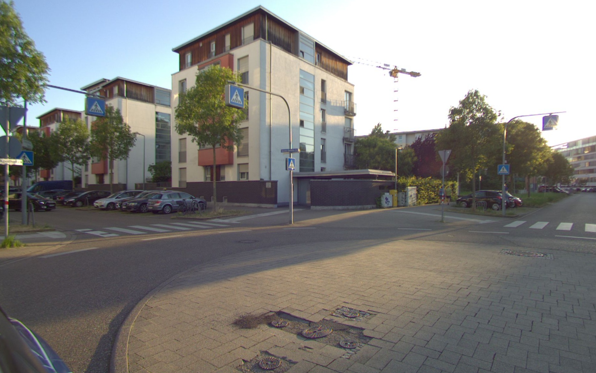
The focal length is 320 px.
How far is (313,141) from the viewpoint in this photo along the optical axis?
2985 centimetres

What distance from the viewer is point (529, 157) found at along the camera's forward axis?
29.8m

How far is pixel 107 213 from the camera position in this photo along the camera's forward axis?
79.5 feet

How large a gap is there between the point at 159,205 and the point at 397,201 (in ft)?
55.9

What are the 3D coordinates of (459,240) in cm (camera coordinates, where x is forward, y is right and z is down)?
(1101, 547, 179)

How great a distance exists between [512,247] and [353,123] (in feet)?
90.0

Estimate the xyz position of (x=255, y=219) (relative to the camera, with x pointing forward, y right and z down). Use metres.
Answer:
(18.03, -2.37, 1.79)

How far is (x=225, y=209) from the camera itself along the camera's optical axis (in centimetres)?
2391

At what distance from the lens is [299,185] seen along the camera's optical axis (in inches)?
1089

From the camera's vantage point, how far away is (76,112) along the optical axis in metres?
58.2

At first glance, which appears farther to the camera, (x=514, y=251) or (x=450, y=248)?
(x=450, y=248)

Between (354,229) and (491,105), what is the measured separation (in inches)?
562

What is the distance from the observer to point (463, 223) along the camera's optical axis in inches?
675

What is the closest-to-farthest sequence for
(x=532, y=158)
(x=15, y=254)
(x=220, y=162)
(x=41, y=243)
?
1. (x=15, y=254)
2. (x=41, y=243)
3. (x=220, y=162)
4. (x=532, y=158)

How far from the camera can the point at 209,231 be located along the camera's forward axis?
1330cm

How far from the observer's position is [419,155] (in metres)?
35.0

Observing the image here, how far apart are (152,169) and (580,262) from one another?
3596cm

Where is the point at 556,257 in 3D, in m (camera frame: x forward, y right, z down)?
(7.89, 6.28, 1.68)

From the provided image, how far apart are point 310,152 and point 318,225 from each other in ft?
50.0

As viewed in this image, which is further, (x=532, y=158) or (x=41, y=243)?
(x=532, y=158)

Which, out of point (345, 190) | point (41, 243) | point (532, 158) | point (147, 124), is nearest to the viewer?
point (41, 243)

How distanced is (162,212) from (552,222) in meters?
23.1
